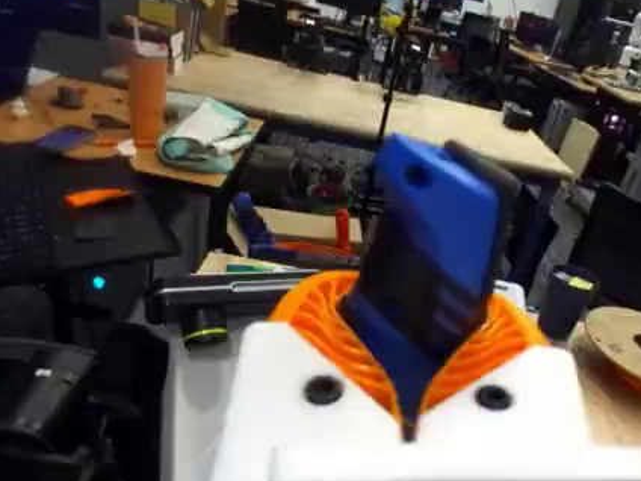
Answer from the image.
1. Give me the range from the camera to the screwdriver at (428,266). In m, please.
0.17
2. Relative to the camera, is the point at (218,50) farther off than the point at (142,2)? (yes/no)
yes
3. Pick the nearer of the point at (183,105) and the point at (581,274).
point at (581,274)
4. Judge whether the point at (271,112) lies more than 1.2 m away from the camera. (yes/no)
yes
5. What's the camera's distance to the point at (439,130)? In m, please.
2.19
